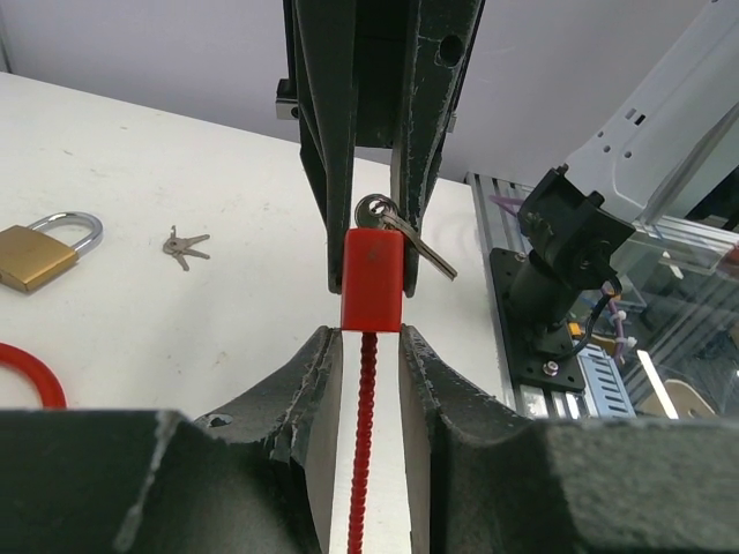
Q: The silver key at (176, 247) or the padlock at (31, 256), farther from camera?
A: silver key
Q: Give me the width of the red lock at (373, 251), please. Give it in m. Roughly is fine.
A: 0.02
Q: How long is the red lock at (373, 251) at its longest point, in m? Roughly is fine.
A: 0.03
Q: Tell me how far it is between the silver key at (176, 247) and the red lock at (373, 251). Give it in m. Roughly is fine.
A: 0.36
